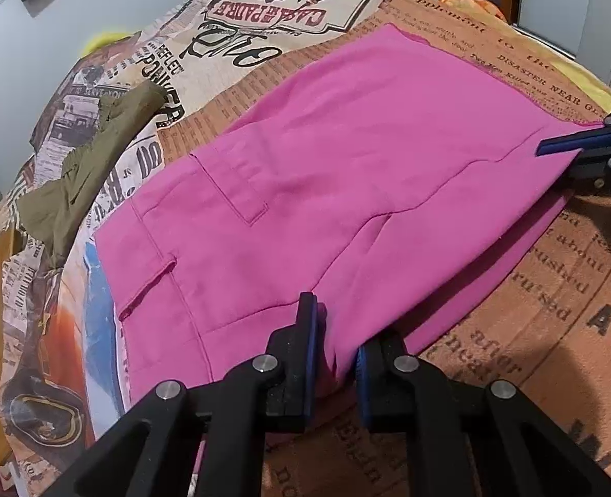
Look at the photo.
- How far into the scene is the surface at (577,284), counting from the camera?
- 0.093 m
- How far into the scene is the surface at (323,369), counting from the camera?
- 0.096 m
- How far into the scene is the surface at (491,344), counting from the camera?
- 0.095 m
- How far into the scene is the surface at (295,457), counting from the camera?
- 0.098 m
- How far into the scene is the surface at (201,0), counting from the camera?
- 0.500 m
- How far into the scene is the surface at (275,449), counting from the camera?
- 0.103 m
